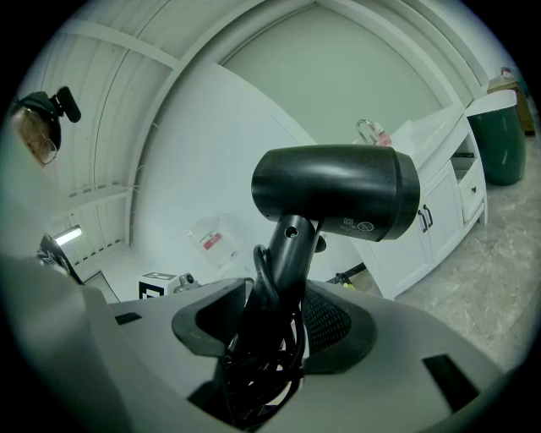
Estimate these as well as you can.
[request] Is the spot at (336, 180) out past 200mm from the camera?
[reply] no
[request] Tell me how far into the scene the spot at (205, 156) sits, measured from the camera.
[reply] 1018mm
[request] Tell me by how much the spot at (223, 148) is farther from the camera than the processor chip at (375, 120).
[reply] not in view
